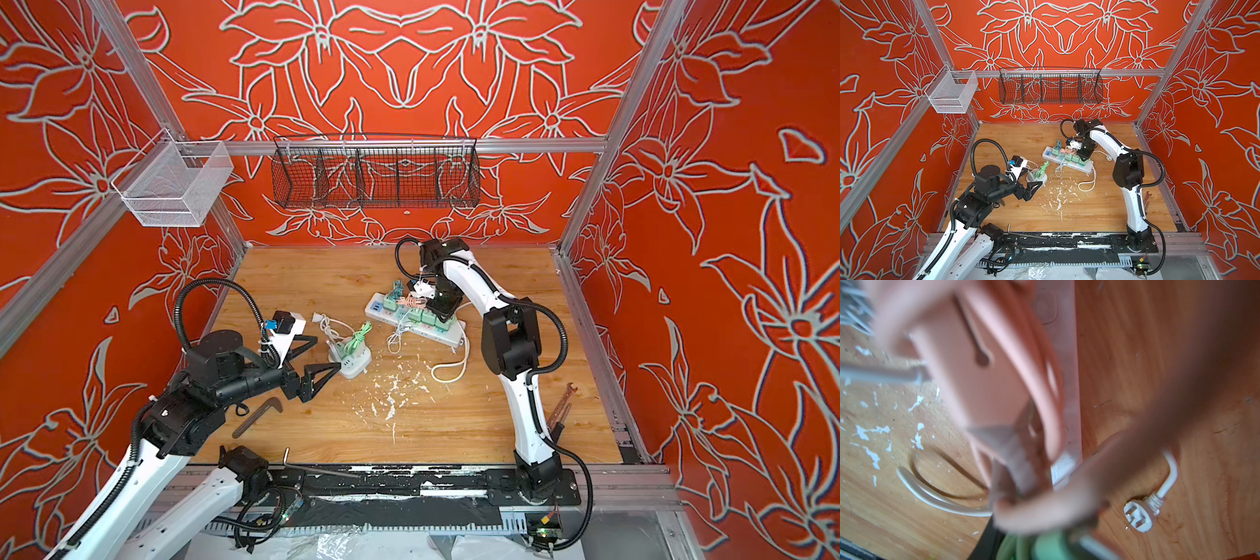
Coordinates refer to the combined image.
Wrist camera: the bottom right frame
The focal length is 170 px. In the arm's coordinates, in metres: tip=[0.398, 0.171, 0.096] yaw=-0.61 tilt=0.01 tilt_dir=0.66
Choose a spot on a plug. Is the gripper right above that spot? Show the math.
Plug: pixel (1139, 516)
Spot straight below the gripper: (1028, 425)
Gap right in the image ~ 0.135 m
Gap up in the image ~ -0.112 m
Image right, in the arm's axes = (cos(yaw), sin(yaw)) = (cos(-0.61), sin(-0.61)) = (0.820, -0.573)
Image up, in the arm's axes = (-sin(yaw), cos(yaw)) = (0.573, 0.820)
Move = gap right * image right + gap up * image up = 0.135 * (0.820, -0.573) + (-0.112) * (0.573, 0.820) = (0.047, -0.169) m
Target = tip + move = (0.398, 0.171) + (0.047, -0.169) = (0.445, 0.002) m
Length of the move = sqrt(0.047**2 + (-0.169)**2) = 0.175 m
Lined up (within 0.02 m)? 0.175 >= 0.02, so no
